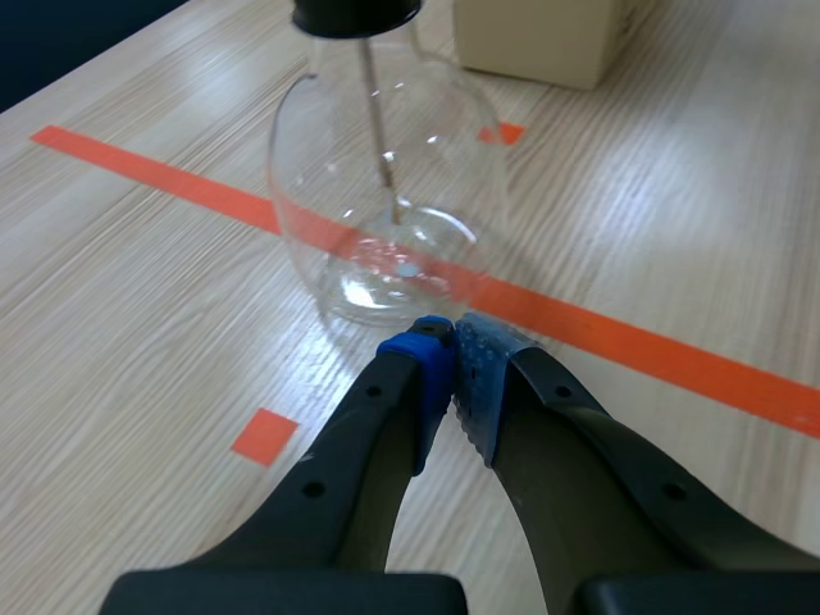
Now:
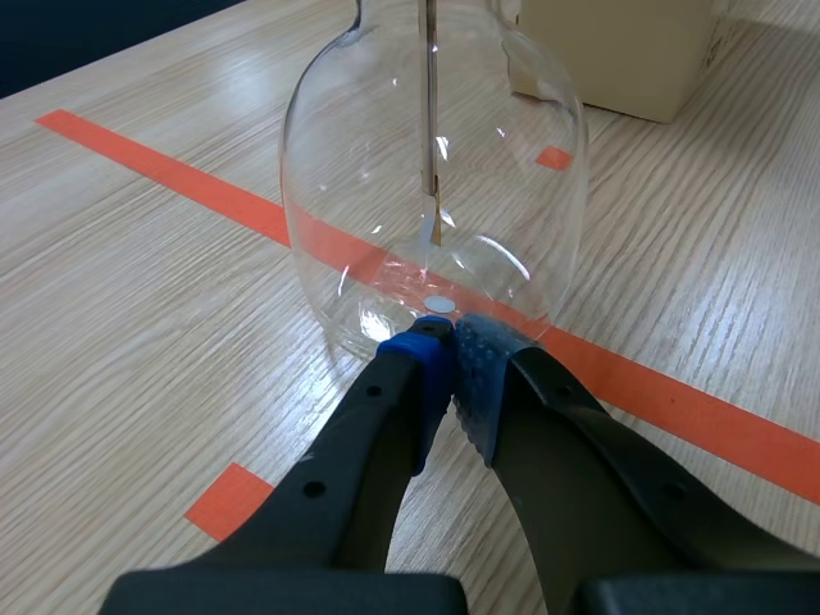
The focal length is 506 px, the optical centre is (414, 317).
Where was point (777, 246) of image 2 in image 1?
[674, 195]
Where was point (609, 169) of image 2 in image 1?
[542, 139]
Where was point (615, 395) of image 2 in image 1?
[544, 327]
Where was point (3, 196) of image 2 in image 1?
[22, 213]
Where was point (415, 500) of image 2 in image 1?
hidden
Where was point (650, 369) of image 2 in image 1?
[571, 304]
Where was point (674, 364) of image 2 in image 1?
[590, 298]
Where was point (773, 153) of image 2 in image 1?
[679, 111]
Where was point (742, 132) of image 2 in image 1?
[655, 93]
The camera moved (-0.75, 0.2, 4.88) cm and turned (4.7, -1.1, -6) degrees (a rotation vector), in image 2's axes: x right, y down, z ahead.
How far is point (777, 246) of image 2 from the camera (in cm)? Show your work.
In image 1: (674, 195)
Lens distortion: small
Corrected for the turn = (674, 195) rotated by (-4.7, 1.1, 6) degrees = (692, 265)
Parallax in x = 692 - 777 = -85 px
Pixels from centre = 692 - 414 = 278 px
Depth = (focal length * move right - pixels from centre * move ahead) / parallax = (506 * (-0.75) - 278 * 4.88) / (-85) = (-379.5 - 1356.64) / (-85) = -1736.14 / (-85) = 20.4 cm
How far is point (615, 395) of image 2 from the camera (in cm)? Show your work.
In image 1: (544, 327)
Lens distortion: small
Corrected for the turn = (544, 327) rotated by (-4.7, 1.1, 6) degrees = (551, 383)
Parallax in x = 551 - 615 = -64 px
Pixels from centre = 551 - 414 = 137 px
Depth = (focal length * move right - pixels from centre * move ahead) / parallax = (506 * (-0.75) - 137 * 4.88) / (-64) = (-379.5 - 668.56) / (-64) = -1048.06 / (-64) = 16.4 cm
